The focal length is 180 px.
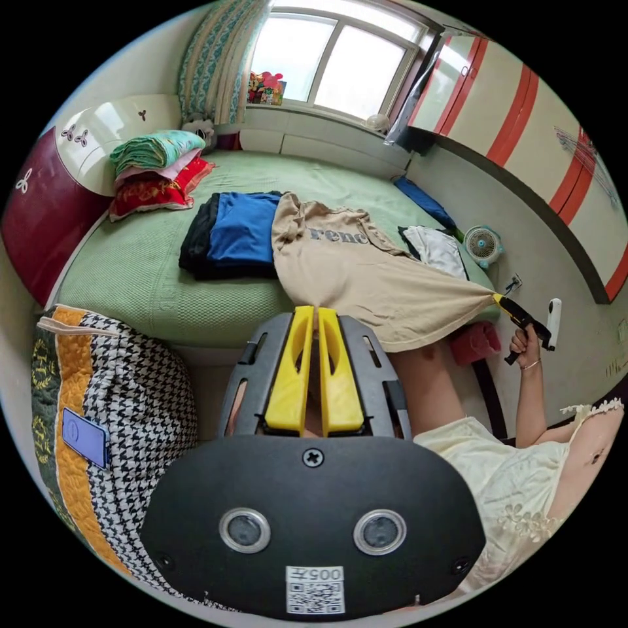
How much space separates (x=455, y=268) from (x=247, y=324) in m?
0.804

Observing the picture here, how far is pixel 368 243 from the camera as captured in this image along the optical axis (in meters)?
0.677

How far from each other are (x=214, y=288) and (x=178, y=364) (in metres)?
0.309

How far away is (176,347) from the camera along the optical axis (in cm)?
49.1

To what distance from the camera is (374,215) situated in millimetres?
841

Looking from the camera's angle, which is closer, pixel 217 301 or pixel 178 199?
pixel 217 301

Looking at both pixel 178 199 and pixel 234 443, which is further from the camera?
pixel 178 199

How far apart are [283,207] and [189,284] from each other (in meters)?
0.369

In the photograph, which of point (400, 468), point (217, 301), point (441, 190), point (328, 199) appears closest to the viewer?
point (400, 468)

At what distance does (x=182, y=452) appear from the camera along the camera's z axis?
38.8 cm

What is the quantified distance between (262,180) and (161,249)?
680 mm

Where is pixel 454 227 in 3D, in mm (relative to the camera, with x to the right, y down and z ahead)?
(1169, -769, 1192)

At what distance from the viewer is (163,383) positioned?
404 millimetres

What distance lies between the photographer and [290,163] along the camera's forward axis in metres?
1.102

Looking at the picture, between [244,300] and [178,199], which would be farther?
[178,199]

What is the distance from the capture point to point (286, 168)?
3.310ft

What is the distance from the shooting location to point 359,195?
988 mm

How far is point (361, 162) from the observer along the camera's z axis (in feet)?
4.684

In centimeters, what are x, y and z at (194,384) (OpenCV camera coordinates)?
(-52.8, 28.3, 65.7)

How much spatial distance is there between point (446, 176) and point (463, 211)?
419mm

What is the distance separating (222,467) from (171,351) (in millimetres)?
601

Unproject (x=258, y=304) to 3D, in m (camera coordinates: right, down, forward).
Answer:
(-0.142, -0.034, 0.428)

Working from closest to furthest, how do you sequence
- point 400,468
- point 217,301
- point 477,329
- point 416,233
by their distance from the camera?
point 400,468
point 217,301
point 416,233
point 477,329
